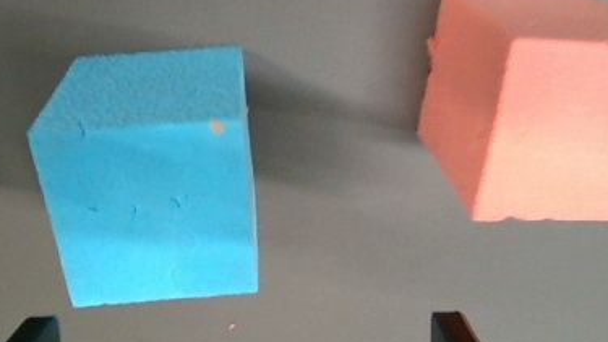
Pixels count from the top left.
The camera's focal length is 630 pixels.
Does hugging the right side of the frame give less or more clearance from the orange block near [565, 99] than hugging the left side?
less
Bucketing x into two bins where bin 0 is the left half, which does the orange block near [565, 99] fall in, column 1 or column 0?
column 1
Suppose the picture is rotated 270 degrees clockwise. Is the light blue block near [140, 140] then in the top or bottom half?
bottom
